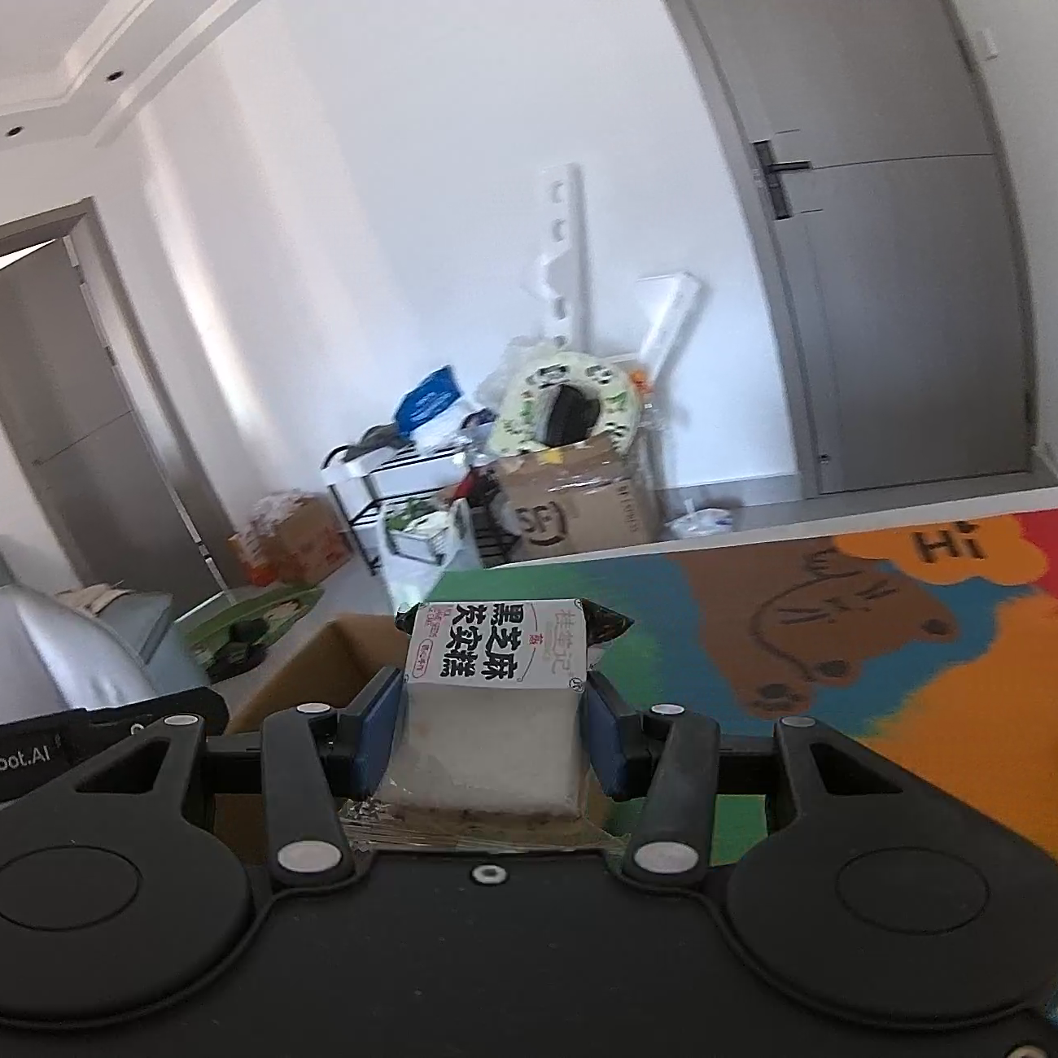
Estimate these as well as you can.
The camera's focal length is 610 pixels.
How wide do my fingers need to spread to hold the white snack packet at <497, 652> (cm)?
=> 3.7 cm
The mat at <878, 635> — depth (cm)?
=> 31.4 cm
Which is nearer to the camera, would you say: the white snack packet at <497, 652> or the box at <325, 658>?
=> the white snack packet
